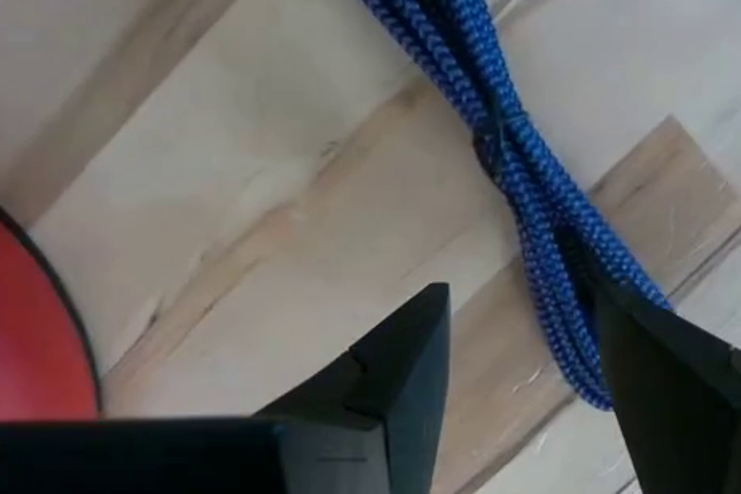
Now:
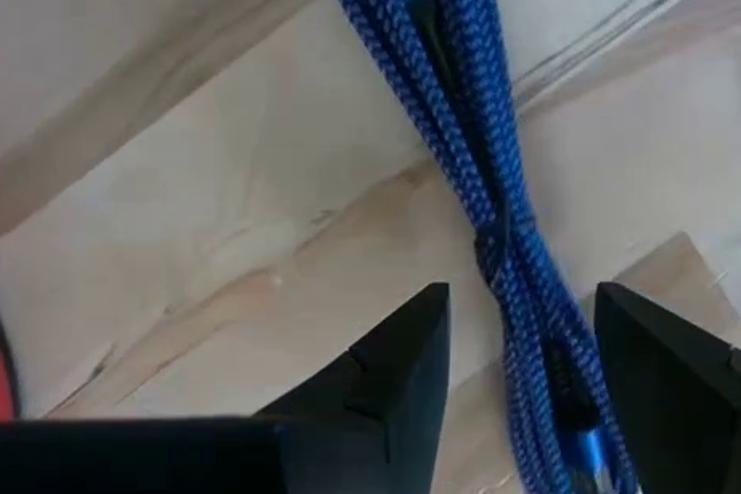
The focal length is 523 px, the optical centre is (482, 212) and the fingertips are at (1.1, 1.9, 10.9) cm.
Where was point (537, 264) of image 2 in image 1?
[535, 153]
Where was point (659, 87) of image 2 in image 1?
out of view
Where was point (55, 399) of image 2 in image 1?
[123, 347]
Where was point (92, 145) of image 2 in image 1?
[111, 111]
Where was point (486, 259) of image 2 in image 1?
[487, 156]
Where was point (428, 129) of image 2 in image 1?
[411, 44]
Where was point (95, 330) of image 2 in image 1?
[145, 283]
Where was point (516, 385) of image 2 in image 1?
[539, 282]
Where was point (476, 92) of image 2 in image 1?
out of view
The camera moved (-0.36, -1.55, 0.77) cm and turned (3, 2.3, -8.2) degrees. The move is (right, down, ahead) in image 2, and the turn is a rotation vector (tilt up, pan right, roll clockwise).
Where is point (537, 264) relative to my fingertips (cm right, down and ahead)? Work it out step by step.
Match in image 1: (535, 153)
Lens distortion: small
Without the rotation = (535, 153) rotated by (-3, -2.3, 8.2) degrees = (520, 187)
Shift in y = 187 - 264 = -77 px
Pixels from centre = 187 - 212 = -25 px
Depth = (focal length * move down - pixels from centre * move ahead) / shift = (523 * (-1.55) - (-25) * 0.77) / (-77) = (-810.65 - (-19.25)) / (-77) = -791.4 / (-77) = 10.3 cm
Right of the camera = (x - centre x) * depth / focal length = (537 - 482) * 10.3 / 523 = 1.1 cm
Down from the camera = (y - centre y) * depth / focal length = (264 - 212) * 10.3 / 523 = 1.0 cm
From the fingertips = (right, down, depth) - fingertips = (1.1, 1.0, 10.3) - (1.1, 1.9, 10.9) = (0.0, -0.9, -0.6) cm
Between the fingers? yes
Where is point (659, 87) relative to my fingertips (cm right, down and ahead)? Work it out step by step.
Match in image 1: out of view, so can't triangulate
Estimated depth ≈ 11.8 cm
Right of the camera = (x - centre x) * depth / focal length = (659 - 482) * 11.8 / 523 = 4.0 cm
Down from the camera = (y - centre y) * depth / focal length = (87 - 212) * 11.8 / 523 = -2.8 cm
From the fingertips = (right, down, depth) - fingertips = (4.0, -2.8, 11.8) - (1.1, 1.9, 10.9) = (2.9, -4.7, 0.9) cm
Between the fingers? no
